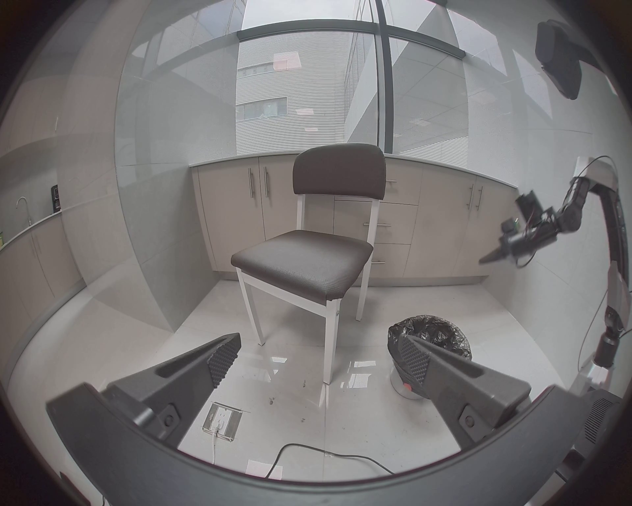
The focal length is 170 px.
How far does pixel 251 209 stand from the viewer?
0.859m

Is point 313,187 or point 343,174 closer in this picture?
point 343,174

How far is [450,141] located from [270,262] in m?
1.615

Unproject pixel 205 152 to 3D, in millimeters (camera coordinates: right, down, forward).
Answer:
(-688, -626, 848)

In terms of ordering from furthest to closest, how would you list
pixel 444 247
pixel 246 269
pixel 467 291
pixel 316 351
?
pixel 467 291 → pixel 444 247 → pixel 316 351 → pixel 246 269

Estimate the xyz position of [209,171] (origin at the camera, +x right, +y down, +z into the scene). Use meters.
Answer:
(-0.575, -0.443, 0.770)

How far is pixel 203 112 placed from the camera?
28.69 inches

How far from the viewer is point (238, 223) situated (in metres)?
0.896

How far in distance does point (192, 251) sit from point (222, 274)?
33.3cm

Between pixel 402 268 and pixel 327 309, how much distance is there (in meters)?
0.762

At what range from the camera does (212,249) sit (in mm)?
972

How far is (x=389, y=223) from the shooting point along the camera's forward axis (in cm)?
85.2

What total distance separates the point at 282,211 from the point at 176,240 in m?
0.576

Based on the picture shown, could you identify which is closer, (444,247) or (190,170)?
(190,170)

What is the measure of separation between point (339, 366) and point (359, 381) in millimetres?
101

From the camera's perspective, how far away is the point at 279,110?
105.8 centimetres

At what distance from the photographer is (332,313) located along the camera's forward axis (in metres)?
0.389

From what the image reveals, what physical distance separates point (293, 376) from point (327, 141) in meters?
1.455

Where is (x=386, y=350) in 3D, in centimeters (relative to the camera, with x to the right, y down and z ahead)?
(31.0, 42.8, 65.9)

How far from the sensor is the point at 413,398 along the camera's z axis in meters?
0.433

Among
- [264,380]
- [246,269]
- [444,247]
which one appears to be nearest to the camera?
[246,269]

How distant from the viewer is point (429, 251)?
0.905 m
